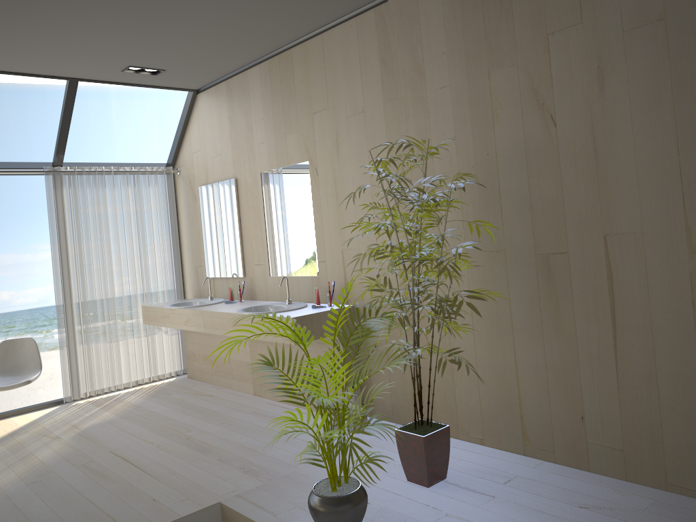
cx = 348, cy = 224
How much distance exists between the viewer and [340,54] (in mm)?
4160

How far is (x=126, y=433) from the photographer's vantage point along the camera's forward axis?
430 centimetres

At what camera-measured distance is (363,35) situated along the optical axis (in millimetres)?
3982

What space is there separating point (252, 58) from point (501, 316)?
2892mm

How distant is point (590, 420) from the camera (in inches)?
116

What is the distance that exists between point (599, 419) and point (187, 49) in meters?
3.66

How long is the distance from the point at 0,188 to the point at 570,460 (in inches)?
571

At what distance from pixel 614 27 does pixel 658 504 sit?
83.4 inches

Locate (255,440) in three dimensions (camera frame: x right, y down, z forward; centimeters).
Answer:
(-60, 140, 390)

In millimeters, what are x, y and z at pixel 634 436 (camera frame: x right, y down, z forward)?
(1334, 983, 2801)

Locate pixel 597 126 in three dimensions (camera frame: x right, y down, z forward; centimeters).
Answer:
(118, -46, 284)

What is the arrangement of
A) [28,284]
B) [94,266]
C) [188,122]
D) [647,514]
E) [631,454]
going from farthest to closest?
[28,284] > [188,122] > [94,266] > [631,454] > [647,514]

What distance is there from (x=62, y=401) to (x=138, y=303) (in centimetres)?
106

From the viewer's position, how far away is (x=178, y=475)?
11.2 ft

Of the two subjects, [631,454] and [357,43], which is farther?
[357,43]

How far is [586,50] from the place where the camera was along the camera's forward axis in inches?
113

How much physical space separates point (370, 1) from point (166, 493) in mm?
3137

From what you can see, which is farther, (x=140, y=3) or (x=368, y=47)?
(x=368, y=47)

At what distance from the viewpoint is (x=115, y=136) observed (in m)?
15.3

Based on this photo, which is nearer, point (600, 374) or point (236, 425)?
point (600, 374)

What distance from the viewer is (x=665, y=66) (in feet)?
8.54

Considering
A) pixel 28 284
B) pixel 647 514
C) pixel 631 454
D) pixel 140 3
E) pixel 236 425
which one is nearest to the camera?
pixel 647 514

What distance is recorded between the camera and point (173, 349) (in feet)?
19.4
